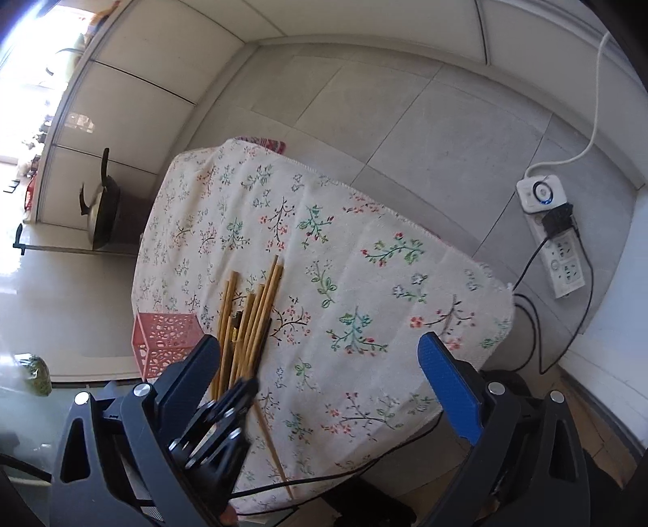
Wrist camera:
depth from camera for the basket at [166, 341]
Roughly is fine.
28 cm
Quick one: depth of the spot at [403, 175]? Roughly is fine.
47 cm
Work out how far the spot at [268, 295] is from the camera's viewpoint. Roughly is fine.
27 cm
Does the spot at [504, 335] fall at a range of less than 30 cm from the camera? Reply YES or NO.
YES
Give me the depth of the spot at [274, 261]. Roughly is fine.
27 cm
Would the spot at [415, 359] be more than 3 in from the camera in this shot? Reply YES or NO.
YES
